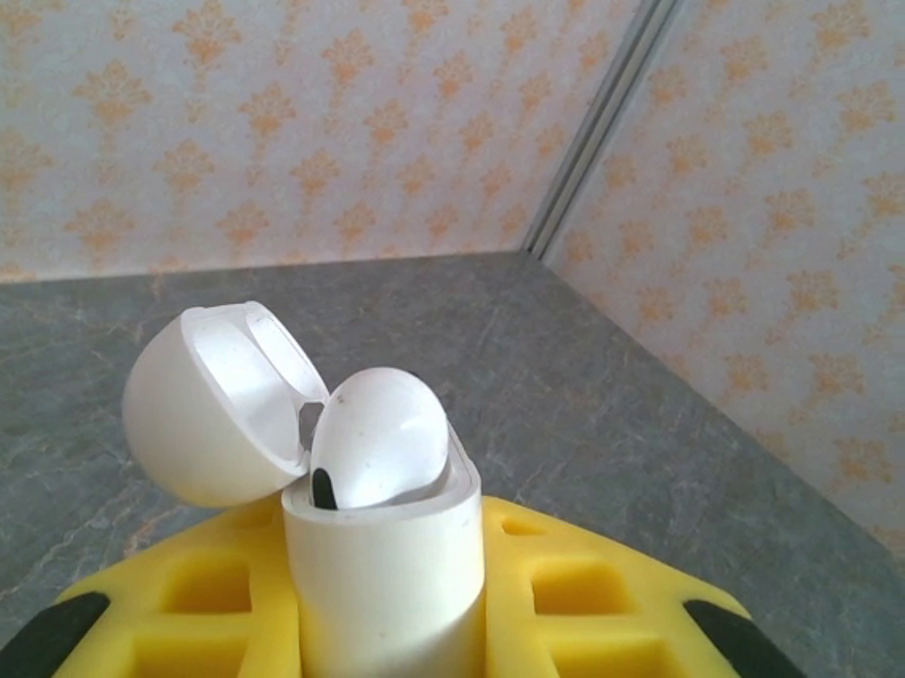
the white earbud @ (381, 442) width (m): 0.014
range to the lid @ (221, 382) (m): 0.060
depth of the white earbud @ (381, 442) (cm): 6.3
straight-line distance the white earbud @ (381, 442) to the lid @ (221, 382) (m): 0.017
